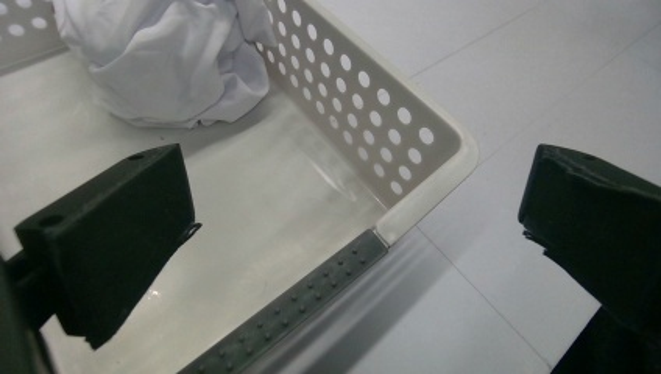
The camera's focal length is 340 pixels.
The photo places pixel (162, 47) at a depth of 17.4 cm.
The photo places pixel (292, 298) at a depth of 10.4 cm.
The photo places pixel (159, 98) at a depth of 19.2 cm.
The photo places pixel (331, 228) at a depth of 20.8 cm.
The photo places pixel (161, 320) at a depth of 17.5 cm.
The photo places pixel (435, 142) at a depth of 15.8 cm.
